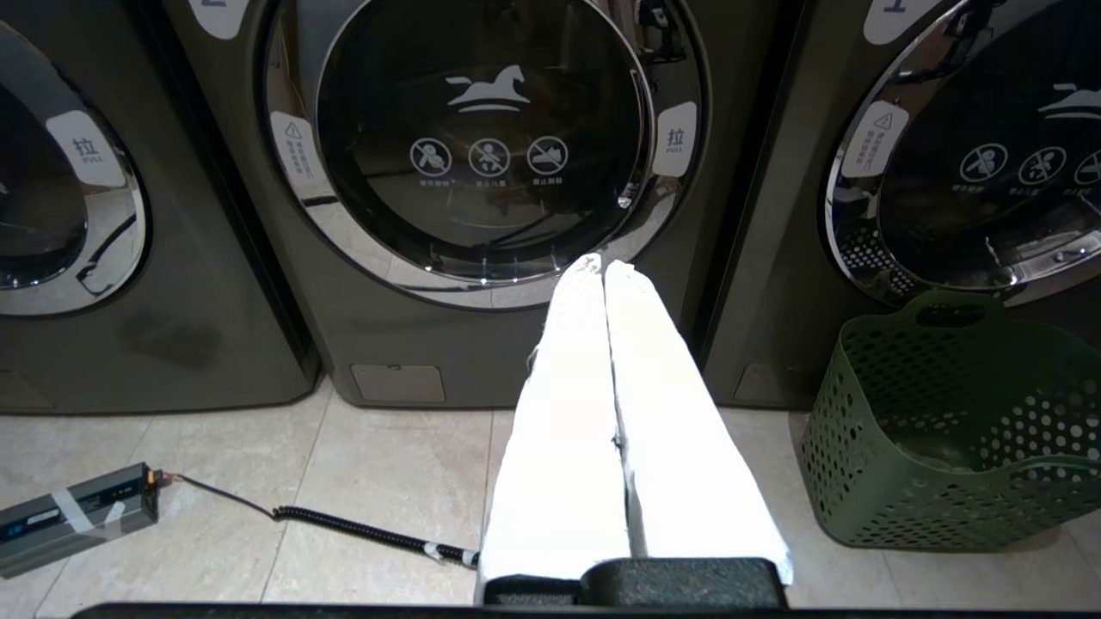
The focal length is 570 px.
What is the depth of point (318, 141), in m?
0.681
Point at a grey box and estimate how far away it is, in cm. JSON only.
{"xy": [77, 515], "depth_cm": 90.5}
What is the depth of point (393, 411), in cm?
109.8
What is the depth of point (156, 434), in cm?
106.0
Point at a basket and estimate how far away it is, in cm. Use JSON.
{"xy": [947, 447], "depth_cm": 102.9}
